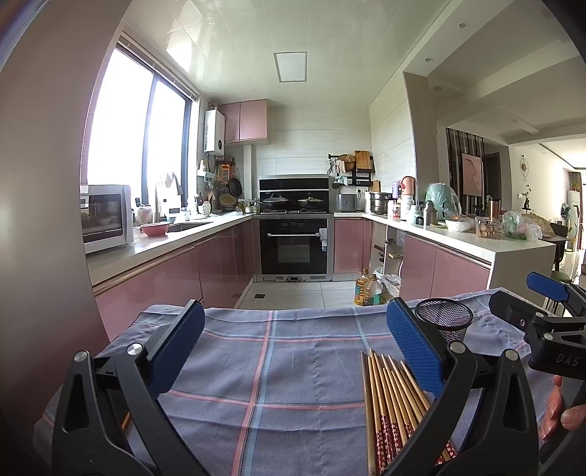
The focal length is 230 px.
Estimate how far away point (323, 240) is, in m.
2.52
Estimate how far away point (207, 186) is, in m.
2.44
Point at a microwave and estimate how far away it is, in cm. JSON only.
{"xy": [106, 210], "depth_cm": 63.1}
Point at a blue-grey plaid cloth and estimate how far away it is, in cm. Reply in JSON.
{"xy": [265, 397], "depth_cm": 23.5}
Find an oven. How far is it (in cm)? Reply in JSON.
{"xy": [296, 250], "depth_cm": 256.6}
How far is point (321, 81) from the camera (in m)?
2.10
